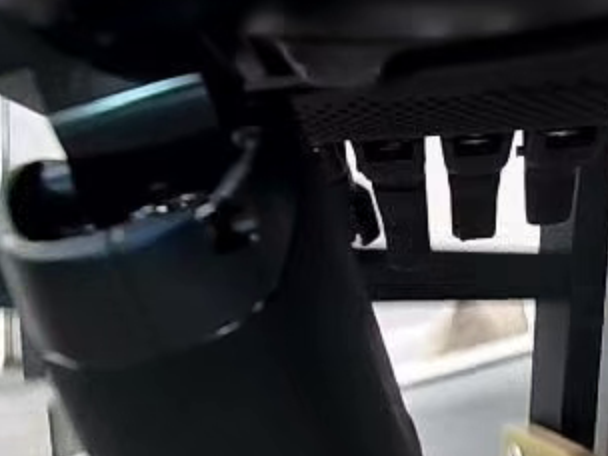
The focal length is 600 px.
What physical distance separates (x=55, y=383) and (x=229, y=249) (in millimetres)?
22

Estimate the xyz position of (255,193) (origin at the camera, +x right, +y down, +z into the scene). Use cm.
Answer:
(-0.4, -0.3, 5.8)

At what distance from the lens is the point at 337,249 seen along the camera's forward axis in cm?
6.4

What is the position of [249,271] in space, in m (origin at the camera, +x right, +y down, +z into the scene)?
(-0.005, 0.004, 0.058)

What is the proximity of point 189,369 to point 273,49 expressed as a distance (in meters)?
0.031

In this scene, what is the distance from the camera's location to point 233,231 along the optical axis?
0.186 feet

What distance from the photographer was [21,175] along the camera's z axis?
6.8 centimetres

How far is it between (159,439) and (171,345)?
11mm

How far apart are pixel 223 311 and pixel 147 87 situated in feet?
0.074

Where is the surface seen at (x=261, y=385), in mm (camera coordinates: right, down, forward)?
(-4, 15, 60)

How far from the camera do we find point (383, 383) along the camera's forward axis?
6.9 centimetres

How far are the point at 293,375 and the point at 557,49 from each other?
0.041 m

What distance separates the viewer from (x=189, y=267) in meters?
0.056

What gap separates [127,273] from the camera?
0.056 metres

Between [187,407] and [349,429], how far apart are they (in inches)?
0.66

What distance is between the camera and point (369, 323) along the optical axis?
6.8 cm

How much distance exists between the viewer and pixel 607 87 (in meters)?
0.065

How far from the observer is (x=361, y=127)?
0.076 metres
